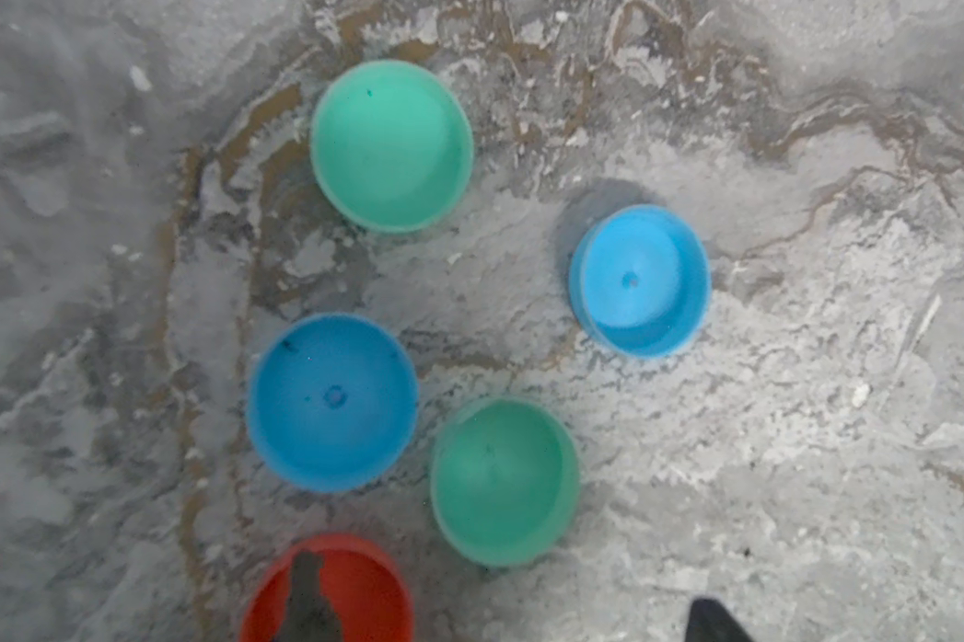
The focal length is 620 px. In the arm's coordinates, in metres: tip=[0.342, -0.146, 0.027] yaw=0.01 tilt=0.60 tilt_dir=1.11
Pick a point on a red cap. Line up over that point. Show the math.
Red cap: at (384, 627)
Where the gripper would land: (485, 590)
Error right in the picture ≈ -0.018 m
Error up in the picture ≈ -0.002 m
Picture right, in the arm's axes = (cos(yaw), sin(yaw)) = (cos(0.01), sin(0.01)) = (1.000, 0.010)
Picture up, in the arm's axes = (-sin(yaw), cos(yaw)) = (-0.010, 1.000)
Move = error right × picture right + error up × picture up = -0.018 × (1.000, 0.010) + (-0.002) × (-0.010, 1.000) = (-0.018, -0.002) m
Goal = tip + move = (0.342, -0.146) + (-0.018, -0.002) = (0.324, -0.148) m
Length of the move = √((-0.018)² + (-0.002)²) = 0.018 m
Lined up before moving (within 0.02 m)? 0.018 < 0.02, so yes
